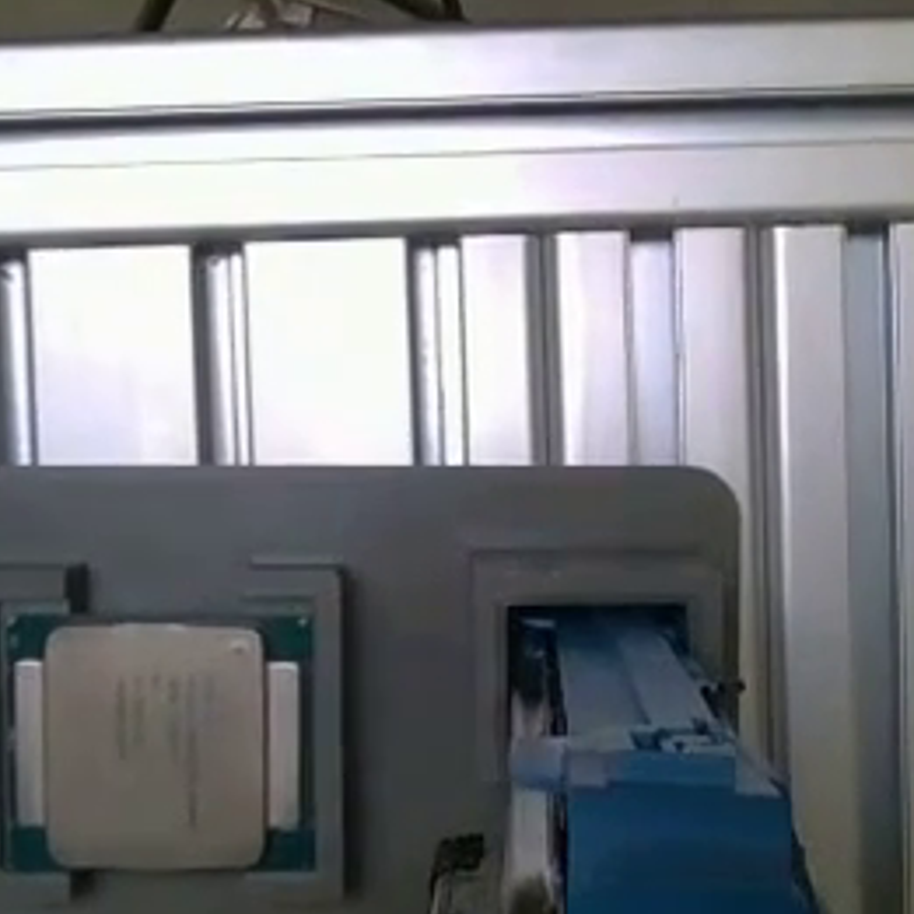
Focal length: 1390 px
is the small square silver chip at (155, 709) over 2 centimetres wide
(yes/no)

yes

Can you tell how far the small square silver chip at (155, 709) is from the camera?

9.3 inches

